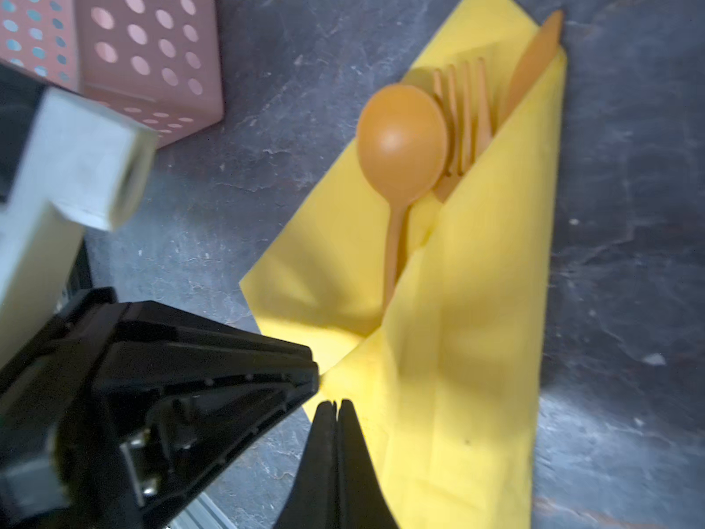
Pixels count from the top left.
Prompt: Find a knife. Give the pixel, then the depth in cm.
Response: [535, 60], 10.2 centimetres

Prompt: Point to the fork, then give the depth in cm.
Response: [466, 115], 11.4 centimetres

Prompt: is the surface at [328, 402] behind the surface at [404, 355] depth-wise
(Y/N)
Response: N

Prompt: Where in the image can you see the orange spoon?
Response: [402, 137]

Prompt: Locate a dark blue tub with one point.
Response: not visible

